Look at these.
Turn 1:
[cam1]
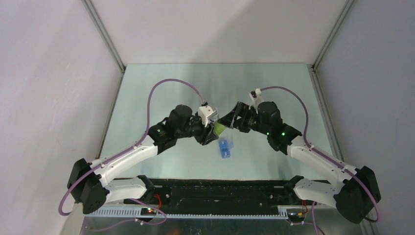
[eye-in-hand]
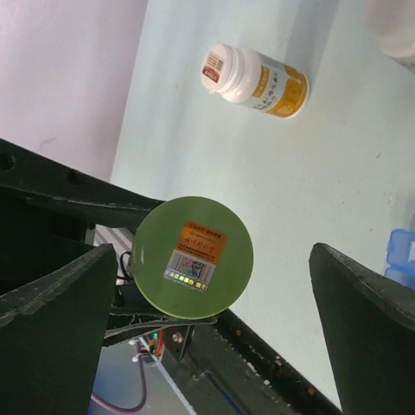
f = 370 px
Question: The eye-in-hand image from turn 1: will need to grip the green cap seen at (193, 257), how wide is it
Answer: Approximately 4.8 cm.

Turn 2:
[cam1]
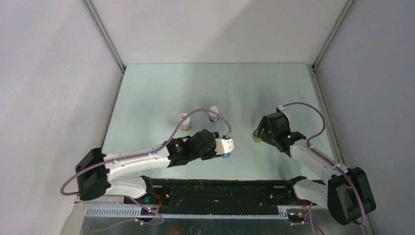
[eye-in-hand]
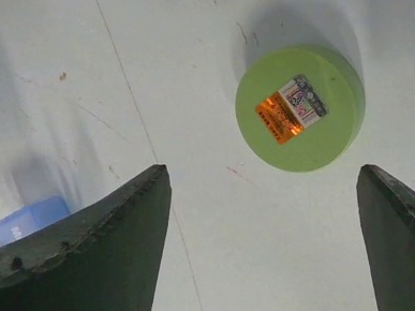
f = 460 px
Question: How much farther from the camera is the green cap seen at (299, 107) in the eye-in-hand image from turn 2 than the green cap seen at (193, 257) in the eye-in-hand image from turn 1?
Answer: 2.8 cm.

